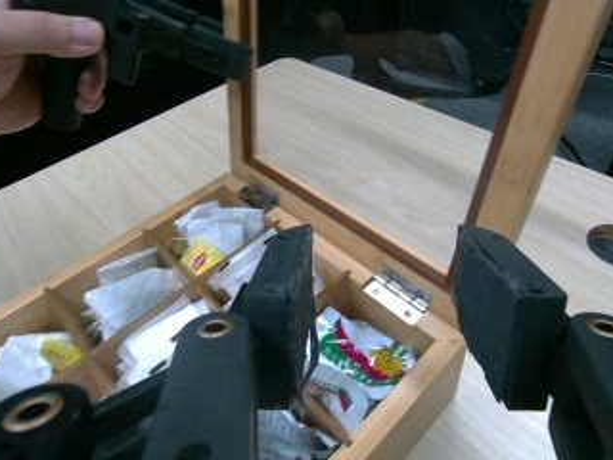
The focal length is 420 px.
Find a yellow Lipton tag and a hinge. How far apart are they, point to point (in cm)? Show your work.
Yellow Lipton tag: at (200, 257), depth ≈ 29.3 cm
Hinge: at (407, 301), depth ≈ 24.0 cm
Difference across the image ≈ 14.0 cm
Depth difference = 29.3 - 24.0 = 5.3 cm
Total distance = sqrt(difference across the image^2 + depth difference^2) = sqrt(14.0^2 + 5.3^2) = 15.0 cm
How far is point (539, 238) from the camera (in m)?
0.361
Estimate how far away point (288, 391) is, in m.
0.074
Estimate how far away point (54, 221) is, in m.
0.434
